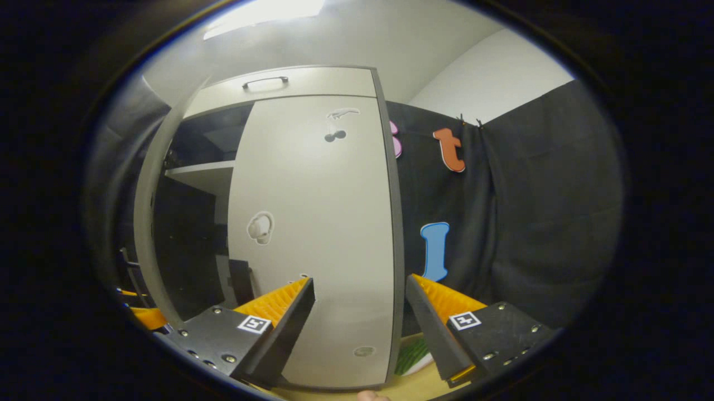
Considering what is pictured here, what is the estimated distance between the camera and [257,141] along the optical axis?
0.886 feet

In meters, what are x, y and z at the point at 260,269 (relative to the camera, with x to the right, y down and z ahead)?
(-0.148, 0.113, 0.228)

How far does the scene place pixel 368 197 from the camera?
0.273 metres

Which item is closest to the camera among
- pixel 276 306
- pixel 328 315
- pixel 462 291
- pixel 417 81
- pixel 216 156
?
pixel 276 306

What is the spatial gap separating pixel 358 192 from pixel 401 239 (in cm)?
10.5

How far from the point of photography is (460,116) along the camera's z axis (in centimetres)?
100.5

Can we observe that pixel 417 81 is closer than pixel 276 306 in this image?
No

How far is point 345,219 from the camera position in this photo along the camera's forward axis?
263 millimetres

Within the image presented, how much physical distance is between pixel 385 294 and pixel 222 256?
576 mm

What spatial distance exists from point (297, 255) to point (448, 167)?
32.09 inches

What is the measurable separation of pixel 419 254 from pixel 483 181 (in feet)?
1.956

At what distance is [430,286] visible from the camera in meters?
0.118

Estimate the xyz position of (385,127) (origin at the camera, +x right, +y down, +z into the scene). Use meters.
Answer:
(0.051, -0.166, 0.308)

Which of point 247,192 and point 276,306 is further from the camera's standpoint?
point 247,192

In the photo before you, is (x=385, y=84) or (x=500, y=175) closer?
(x=500, y=175)

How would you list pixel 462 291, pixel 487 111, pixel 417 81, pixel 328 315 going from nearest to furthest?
pixel 328 315
pixel 462 291
pixel 487 111
pixel 417 81

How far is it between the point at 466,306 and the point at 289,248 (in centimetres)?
23.5

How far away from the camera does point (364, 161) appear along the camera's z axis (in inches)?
11.26

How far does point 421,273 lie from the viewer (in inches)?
26.39

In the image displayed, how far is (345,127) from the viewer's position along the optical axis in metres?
0.298

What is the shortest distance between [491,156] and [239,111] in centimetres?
123.7

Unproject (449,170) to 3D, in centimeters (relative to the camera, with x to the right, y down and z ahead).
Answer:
(44.8, -18.9, 78.8)

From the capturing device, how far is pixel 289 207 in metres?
0.255
